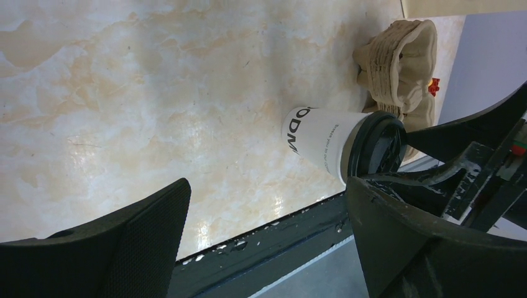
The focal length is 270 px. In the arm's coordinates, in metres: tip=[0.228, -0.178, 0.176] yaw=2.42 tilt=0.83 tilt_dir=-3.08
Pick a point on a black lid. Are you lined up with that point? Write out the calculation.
Black lid: pixel (379, 142)
Where the gripper would land if lowered straight down: (169, 127)
Gap right in the image ≈ 0.164 m
Gap up in the image ≈ -0.013 m
Image right, in the arm's axes = (cos(yaw), sin(yaw)) = (cos(2.42), sin(2.42)) = (-0.751, 0.661)
Image up, in the arm's axes = (-sin(yaw), cos(yaw)) = (-0.661, -0.751)
Move = gap right × image right + gap up × image up = 0.164 × (-0.751, 0.661) + (-0.013) × (-0.661, -0.751) = (-0.115, 0.118) m
New position = tip + move = (0.228, -0.178) + (-0.115, 0.118) = (0.113, -0.060) m
Length of the move = √((-0.115)² + 0.118²) = 0.165 m
Lined up (within 0.02 m)? 0.165 ≥ 0.02, so no
